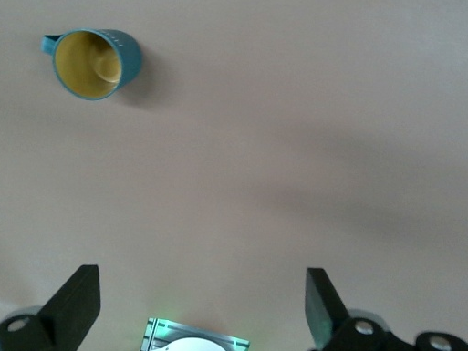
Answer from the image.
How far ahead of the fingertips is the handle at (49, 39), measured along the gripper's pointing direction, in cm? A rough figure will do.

28

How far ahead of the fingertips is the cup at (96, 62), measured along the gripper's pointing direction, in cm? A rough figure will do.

35

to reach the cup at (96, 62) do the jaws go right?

nope

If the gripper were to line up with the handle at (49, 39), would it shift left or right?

left

